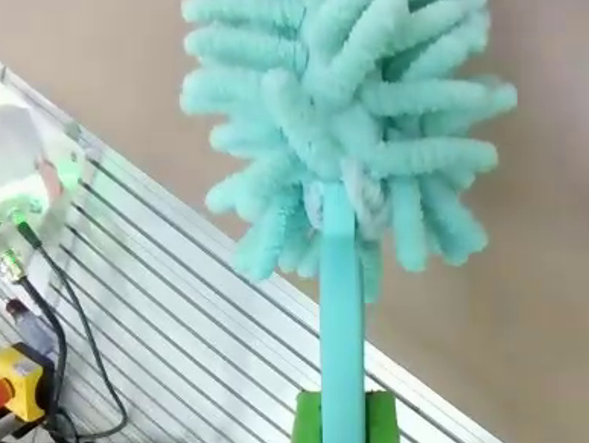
Tell me the distance between the camera and the point at 175,216. Roughly is fine.
Answer: 21 inches
Assess if the point at 474,414 is at a larger distance from the camera than the point at 262,340.
Answer: No
Of the point at 566,356 and the point at 28,183, which lies nearer to the camera?
Answer: The point at 566,356
How far off is the point at 559,335 from whoever took this picture? Roughly is fine.
Answer: 10 inches
Can you tell how far the point at 268,57 is from the camera? Roughly is fine.
Answer: 5 inches
how far is it the point at 28,183 to the point at 566,356
Roughly is fine.
Answer: 22 inches
I need the actual distance from the point at 268,57 to the point at 559,335, not the on-screen one. Roughly is fine.
Answer: 8 inches
